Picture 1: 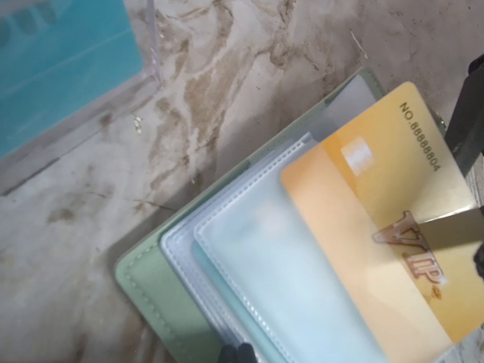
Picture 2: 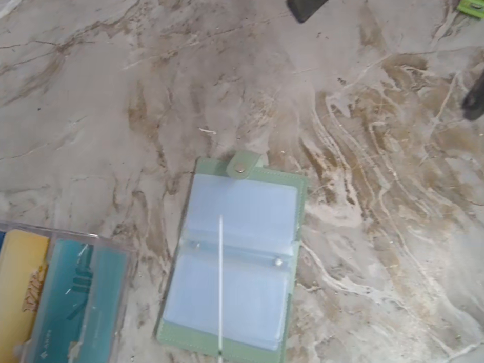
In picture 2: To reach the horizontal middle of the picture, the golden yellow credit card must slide right.
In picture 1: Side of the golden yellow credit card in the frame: right.
